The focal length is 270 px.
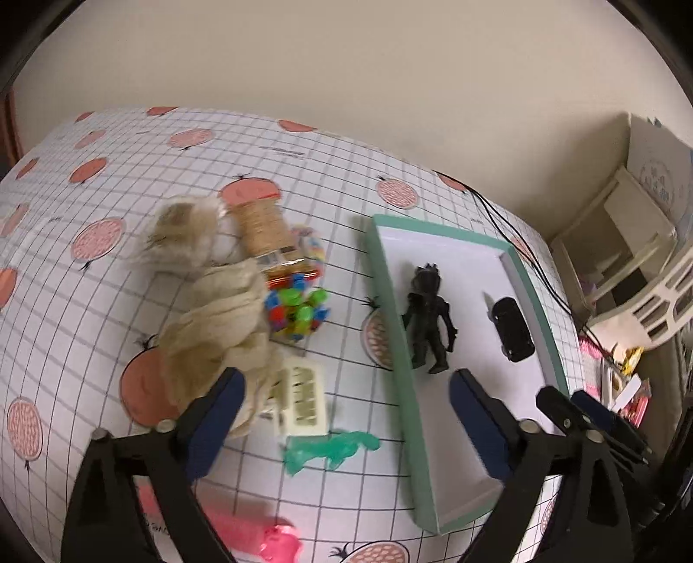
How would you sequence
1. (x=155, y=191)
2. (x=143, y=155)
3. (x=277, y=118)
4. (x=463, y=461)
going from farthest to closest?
1. (x=277, y=118)
2. (x=143, y=155)
3. (x=155, y=191)
4. (x=463, y=461)

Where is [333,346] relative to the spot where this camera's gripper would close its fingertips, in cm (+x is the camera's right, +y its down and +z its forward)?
(-0.9, 0.3, 7.8)

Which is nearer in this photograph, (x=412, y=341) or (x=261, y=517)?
(x=261, y=517)

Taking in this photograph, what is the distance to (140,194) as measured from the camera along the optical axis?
0.724 feet

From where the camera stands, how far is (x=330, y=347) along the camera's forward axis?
0.679 ft

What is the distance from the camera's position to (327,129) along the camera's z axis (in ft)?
1.37

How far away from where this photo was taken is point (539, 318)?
0.28 m

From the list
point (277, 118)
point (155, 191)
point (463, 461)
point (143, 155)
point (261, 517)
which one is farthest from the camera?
point (277, 118)

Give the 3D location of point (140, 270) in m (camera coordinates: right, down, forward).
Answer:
(-0.181, -0.024, 0.184)

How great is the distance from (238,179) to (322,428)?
0.27 m

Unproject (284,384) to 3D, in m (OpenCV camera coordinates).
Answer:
(-0.035, 0.051, 0.148)

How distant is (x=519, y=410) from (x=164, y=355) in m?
0.33

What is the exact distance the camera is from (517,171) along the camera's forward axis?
46.1cm

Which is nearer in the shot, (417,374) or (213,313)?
(213,313)

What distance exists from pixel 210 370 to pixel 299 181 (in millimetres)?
244

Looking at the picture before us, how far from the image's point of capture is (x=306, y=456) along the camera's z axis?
159 mm

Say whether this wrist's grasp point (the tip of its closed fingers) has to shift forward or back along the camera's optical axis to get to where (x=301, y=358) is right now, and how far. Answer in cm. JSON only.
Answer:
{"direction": "forward", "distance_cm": 3.4}

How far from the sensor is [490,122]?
15.20 inches

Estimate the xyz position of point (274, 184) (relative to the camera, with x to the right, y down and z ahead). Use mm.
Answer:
(-81, -131, 282)

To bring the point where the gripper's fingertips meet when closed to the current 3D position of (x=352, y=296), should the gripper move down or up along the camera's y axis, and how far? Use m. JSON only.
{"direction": "up", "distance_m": 0.036}

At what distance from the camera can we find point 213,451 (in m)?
0.07

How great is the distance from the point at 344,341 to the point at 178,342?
126mm

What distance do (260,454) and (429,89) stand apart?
556 millimetres

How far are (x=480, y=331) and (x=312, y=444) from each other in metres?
0.20

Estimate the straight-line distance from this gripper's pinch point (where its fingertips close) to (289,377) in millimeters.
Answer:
41

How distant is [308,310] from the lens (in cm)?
18.2

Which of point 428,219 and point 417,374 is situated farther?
point 428,219
